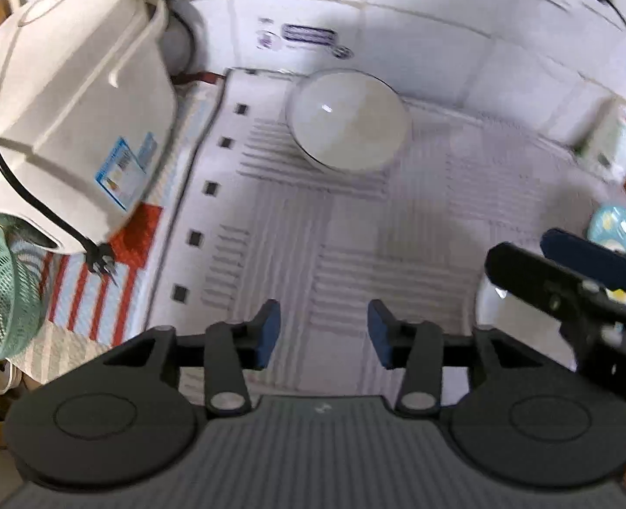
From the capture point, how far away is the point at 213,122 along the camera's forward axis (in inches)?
13.96

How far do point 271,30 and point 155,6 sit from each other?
0.478 feet

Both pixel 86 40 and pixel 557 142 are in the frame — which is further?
pixel 557 142

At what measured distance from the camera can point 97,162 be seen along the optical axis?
0.22 meters

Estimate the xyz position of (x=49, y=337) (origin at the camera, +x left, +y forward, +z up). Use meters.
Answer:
(0.311, 0.282, -0.104)

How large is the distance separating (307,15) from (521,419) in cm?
38.9

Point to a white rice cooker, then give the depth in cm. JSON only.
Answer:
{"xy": [68, 105], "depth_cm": 16.4}

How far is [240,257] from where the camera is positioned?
316 millimetres

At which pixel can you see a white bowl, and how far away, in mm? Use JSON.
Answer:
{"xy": [346, 120], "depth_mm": 333}

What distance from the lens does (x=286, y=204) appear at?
0.33 metres

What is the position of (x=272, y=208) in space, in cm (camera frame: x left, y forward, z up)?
(4.1, 33.0, 4.7)

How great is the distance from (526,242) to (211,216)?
14.04 inches

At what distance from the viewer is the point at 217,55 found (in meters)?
0.36

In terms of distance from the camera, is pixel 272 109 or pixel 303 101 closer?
pixel 303 101

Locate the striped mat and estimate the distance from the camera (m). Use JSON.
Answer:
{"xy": [359, 244], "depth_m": 0.321}

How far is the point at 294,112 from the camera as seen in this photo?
296 mm

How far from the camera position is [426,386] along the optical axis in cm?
6.5

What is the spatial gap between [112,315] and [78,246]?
8.3cm

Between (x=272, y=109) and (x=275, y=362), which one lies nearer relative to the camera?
(x=275, y=362)

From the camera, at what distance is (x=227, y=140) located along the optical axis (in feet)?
1.13
